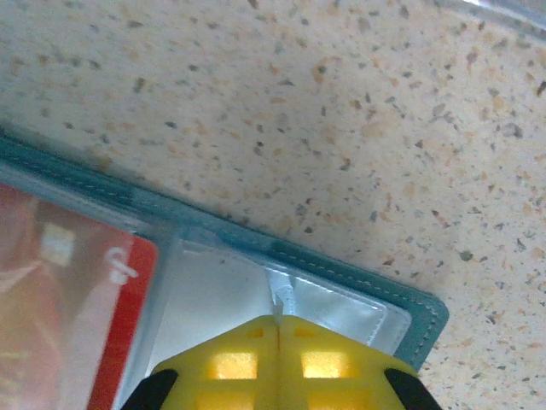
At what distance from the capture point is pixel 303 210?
3.78 inches

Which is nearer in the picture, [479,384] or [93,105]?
[93,105]

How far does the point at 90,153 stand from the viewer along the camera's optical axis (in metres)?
0.09

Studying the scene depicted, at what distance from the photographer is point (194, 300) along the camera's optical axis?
10.0cm

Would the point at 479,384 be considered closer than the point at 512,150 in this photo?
No

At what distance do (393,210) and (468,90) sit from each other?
36mm

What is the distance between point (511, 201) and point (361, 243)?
44mm

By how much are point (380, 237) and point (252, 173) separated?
0.04m

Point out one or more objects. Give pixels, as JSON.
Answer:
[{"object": "empty clear sleeve", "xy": [222, 295]}]

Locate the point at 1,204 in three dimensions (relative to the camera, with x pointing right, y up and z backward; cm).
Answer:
(-7.2, 0.1, -8.7)

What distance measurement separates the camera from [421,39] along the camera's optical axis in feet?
0.27

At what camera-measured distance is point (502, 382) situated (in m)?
0.11

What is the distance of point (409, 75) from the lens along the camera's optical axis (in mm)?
85

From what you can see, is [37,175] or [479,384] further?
[479,384]

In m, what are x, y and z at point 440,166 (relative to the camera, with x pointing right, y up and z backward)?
(0.046, 0.012, -0.091)

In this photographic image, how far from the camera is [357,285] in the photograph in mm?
100

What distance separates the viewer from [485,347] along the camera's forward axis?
10.7 centimetres
